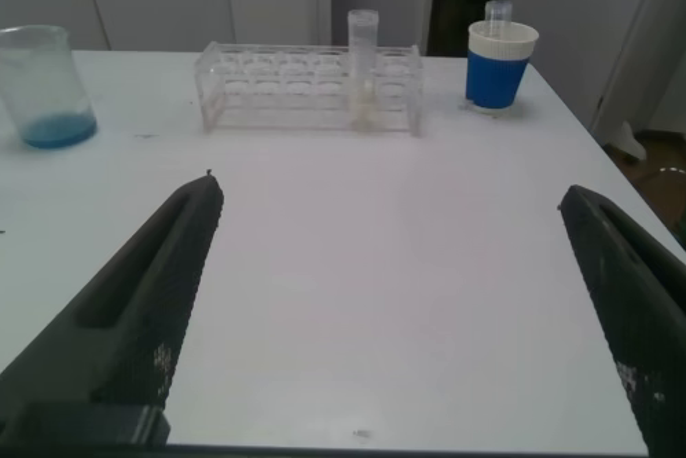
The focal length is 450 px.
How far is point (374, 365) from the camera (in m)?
0.276
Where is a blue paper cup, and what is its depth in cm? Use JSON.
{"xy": [502, 43], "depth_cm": 48.0}
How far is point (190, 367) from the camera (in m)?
0.273
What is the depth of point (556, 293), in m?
0.322
